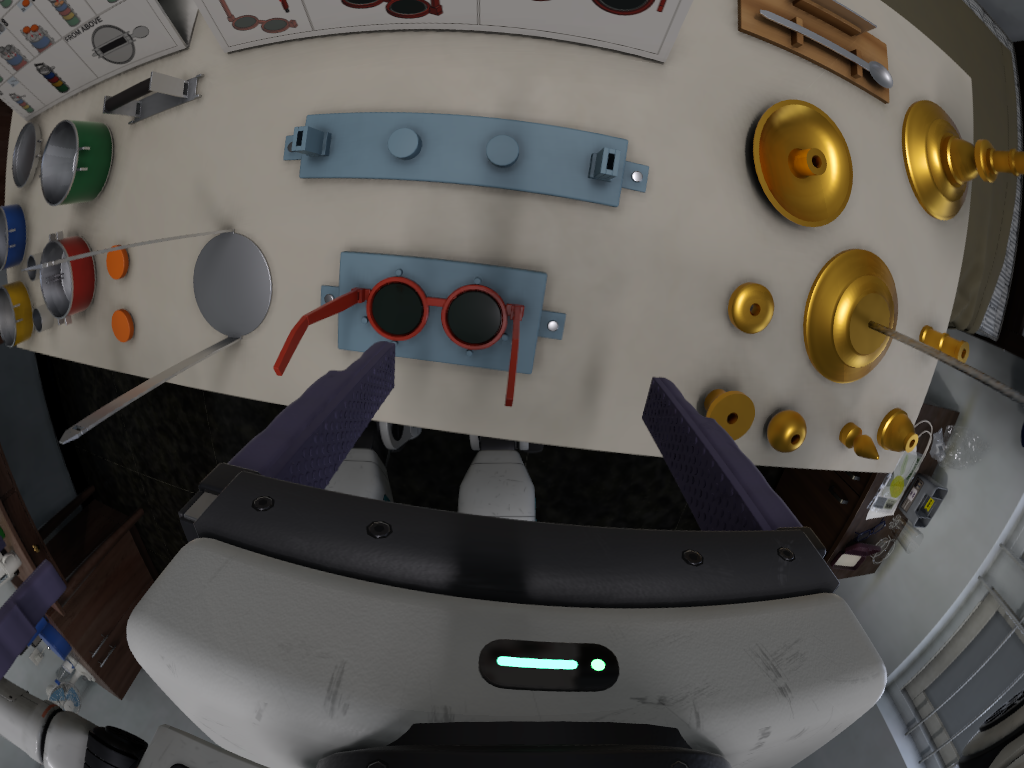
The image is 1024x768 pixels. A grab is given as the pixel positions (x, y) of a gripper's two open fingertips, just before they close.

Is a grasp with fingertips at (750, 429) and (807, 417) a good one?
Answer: Yes

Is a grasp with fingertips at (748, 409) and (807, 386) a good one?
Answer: No

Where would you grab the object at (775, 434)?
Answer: [[760, 448], [798, 401]]

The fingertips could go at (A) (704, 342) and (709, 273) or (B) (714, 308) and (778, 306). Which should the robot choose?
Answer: B

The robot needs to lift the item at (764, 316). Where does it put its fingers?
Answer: [[735, 339], [760, 273]]

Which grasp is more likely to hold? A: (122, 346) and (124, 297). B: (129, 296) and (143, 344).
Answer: A

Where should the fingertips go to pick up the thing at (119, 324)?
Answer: [[119, 300], [132, 347]]

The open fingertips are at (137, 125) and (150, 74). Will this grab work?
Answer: Yes

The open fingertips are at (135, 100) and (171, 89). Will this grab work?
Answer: No

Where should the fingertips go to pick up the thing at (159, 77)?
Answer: [[130, 129], [133, 79]]

